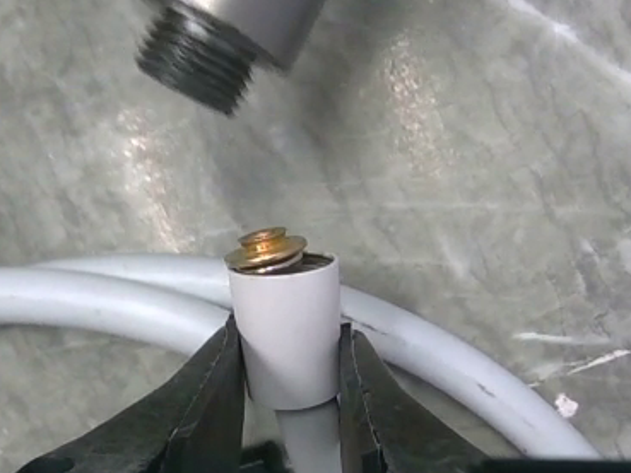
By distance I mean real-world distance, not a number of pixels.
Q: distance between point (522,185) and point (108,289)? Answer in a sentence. That's roughly 11.0 centimeters.
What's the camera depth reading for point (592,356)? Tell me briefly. Around 17.6 centimeters.
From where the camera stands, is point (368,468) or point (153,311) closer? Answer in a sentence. Point (368,468) is closest.
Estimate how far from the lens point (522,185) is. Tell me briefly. About 17.8 centimeters from the camera.
